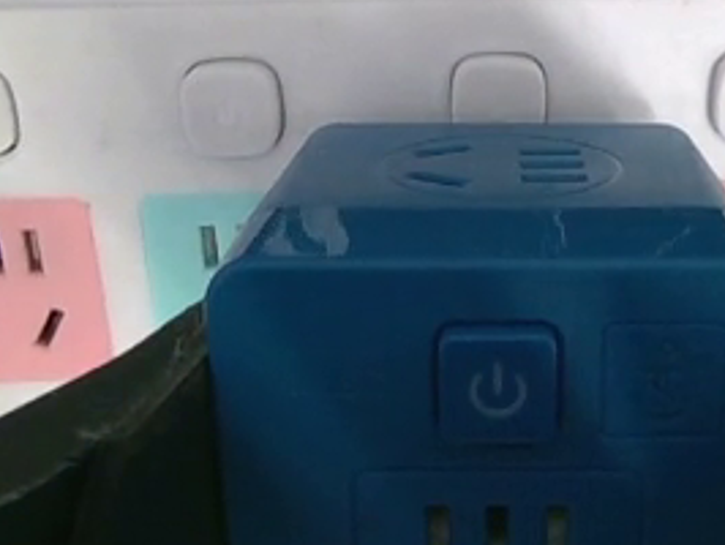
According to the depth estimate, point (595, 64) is 16.1 cm from the camera.
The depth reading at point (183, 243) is 17.9 cm.
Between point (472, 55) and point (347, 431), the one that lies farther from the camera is point (472, 55).
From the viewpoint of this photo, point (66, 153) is 17.5 cm away.
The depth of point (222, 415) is 11.9 cm.
